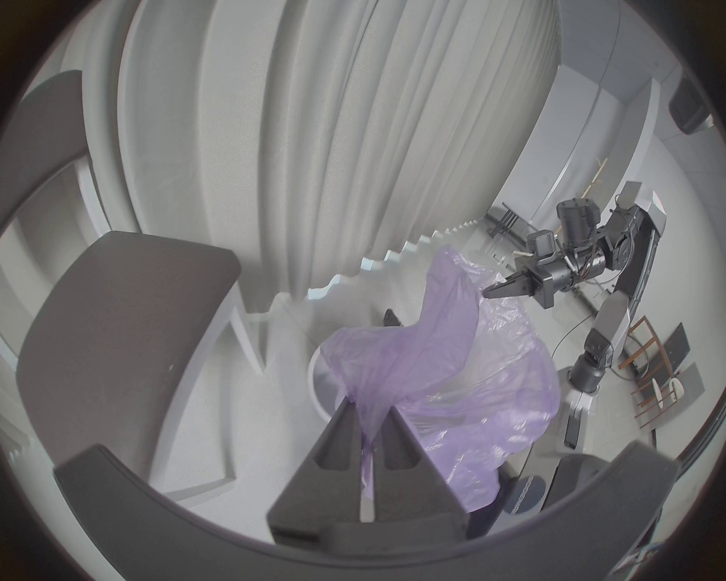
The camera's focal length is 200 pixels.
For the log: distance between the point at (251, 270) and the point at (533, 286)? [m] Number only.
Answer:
0.64
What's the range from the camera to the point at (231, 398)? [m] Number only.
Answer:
0.46
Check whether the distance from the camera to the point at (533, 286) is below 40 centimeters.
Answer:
yes
